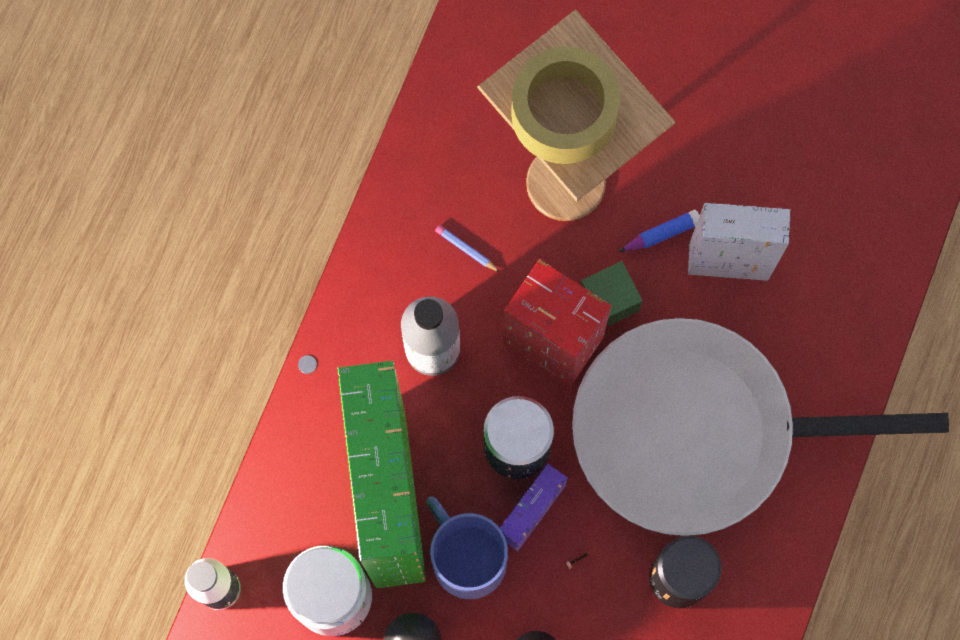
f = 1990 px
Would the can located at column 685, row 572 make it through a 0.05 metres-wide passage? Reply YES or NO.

NO.

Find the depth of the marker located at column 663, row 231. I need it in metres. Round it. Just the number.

2.2

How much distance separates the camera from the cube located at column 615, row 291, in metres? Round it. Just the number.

2.2

